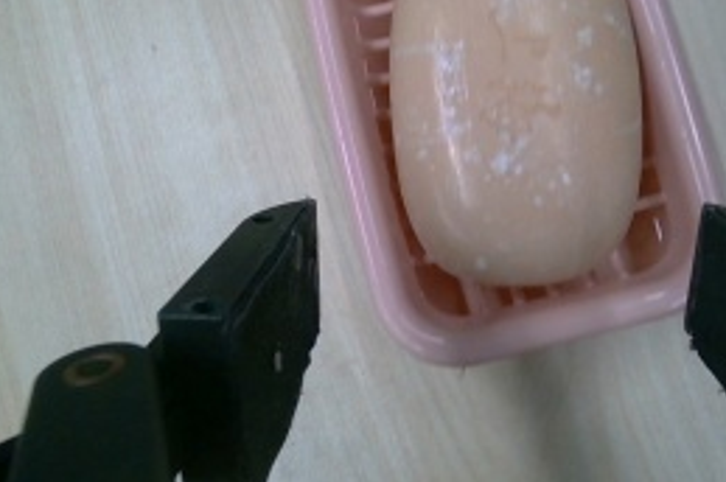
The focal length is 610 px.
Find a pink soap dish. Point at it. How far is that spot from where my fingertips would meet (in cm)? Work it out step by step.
Where the fingertips would meet: at (492, 231), depth ≈ 11.2 cm
Pink soap dish: at (463, 323), depth ≈ 13.9 cm
Forward = object depth − fingertip depth = 13.9 − 11.2 = 2.7 cm
Right of the fingertips ≈ -0.4 cm
Down from the fingertips ≈ 2.3 cm
Distance = √(forward² + right² + down²) = √(2.7² + (-0.4)² + 2.3²) = 3.6 cm
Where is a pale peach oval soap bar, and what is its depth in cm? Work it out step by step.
Position in the image: (517, 116)
Opposite edges: (391, 95), (640, 95)
Span in the image = 640 − 391 = 249 px
Actual span ≈ 5.7 cm
Distance = focal length × actual span / span in the image = 610 × 5.7 / 249 = 14.0 cm
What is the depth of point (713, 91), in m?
0.18
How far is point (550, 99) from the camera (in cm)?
13.3
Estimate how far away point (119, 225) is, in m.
0.18
